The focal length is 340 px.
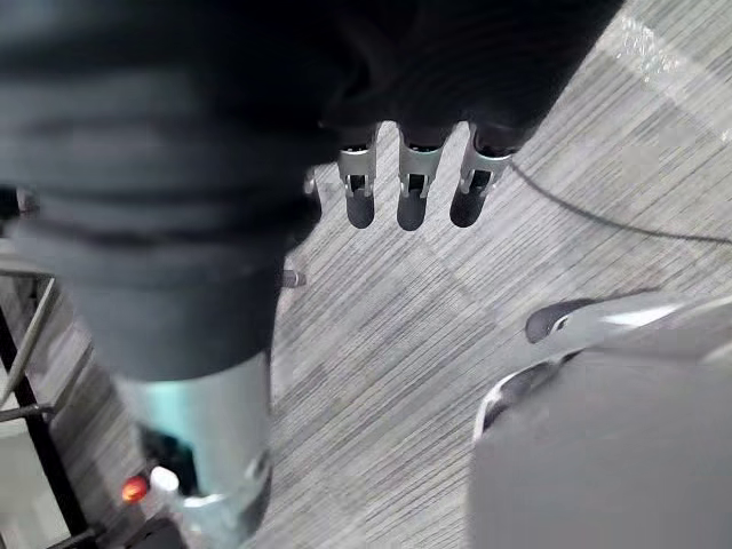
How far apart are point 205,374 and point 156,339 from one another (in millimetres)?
14

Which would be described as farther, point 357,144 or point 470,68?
point 357,144

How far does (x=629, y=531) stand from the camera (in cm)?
17.4

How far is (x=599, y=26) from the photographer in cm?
7.7

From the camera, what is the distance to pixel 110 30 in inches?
1.81

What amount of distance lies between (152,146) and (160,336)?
0.040 metres

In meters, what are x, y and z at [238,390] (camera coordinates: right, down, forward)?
(-0.030, 0.026, 0.091)

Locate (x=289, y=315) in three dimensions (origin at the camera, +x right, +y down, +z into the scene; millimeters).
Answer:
(-197, 80, 1050)

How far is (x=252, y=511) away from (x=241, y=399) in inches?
1.84

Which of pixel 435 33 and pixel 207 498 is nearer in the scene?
pixel 435 33

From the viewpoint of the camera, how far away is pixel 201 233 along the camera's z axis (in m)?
0.064

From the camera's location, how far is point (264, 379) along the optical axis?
98mm

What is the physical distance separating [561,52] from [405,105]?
31mm

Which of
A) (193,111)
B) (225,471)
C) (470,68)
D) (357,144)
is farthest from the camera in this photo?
(357,144)

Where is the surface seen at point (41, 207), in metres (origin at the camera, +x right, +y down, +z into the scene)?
(-0.054, -0.014, 0.064)

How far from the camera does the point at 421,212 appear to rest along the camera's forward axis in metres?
0.192

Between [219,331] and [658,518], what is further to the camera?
[658,518]

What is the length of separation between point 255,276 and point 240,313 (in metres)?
0.010

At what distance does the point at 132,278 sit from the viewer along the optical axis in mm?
67

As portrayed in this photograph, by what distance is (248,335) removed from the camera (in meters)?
0.084

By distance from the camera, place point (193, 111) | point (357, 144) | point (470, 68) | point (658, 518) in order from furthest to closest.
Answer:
point (658, 518) > point (357, 144) > point (470, 68) > point (193, 111)

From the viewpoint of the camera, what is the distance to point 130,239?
0.210 ft

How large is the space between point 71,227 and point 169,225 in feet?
0.056
